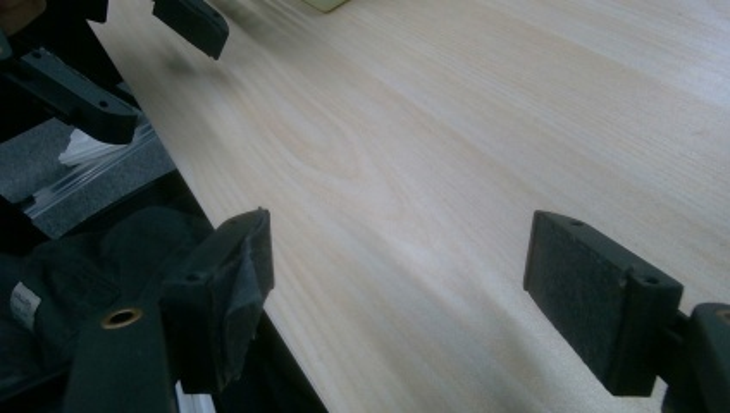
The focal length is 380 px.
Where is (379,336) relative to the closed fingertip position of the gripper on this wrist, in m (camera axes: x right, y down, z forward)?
(-0.004, 0.037, 0.013)

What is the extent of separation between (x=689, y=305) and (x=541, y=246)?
63 millimetres

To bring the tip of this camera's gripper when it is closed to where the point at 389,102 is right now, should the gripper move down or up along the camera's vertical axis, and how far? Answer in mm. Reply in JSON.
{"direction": "up", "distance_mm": 58}

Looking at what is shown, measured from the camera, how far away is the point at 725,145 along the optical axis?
0.138 metres

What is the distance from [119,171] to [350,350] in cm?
126.7

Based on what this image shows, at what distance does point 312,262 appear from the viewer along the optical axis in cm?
14.6

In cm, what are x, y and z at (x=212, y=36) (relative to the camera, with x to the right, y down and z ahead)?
(-8.4, -9.4, 20.5)

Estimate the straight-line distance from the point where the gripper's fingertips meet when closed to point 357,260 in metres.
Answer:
0.035

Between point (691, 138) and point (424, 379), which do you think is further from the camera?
point (691, 138)

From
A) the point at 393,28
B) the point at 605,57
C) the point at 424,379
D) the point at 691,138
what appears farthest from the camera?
the point at 393,28

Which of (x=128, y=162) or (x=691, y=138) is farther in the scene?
(x=128, y=162)

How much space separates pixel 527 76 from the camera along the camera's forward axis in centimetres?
17.6

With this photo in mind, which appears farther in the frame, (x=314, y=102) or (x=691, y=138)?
(x=314, y=102)

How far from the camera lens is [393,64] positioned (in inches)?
7.83

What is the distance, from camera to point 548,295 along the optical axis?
88 mm

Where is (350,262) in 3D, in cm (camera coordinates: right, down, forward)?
(-0.5, 2.1, 14.3)

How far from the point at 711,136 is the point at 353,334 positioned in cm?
15.3

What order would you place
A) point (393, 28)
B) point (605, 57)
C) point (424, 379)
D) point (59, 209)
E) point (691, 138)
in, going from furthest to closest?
point (59, 209) > point (393, 28) > point (605, 57) > point (691, 138) > point (424, 379)

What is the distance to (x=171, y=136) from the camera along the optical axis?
8.03 inches

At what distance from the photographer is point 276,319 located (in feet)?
0.448

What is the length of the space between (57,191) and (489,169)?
1.410 meters

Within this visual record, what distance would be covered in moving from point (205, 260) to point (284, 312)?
0.237 ft

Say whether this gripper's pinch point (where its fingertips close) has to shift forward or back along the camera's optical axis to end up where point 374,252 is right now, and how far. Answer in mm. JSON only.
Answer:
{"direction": "forward", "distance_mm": 31}

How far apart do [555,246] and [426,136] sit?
9.4 cm

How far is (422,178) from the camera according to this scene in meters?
0.157

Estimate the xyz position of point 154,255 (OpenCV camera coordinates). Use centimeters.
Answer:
(-15.4, 3.6, 27.4)

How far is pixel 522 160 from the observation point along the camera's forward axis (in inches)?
5.97
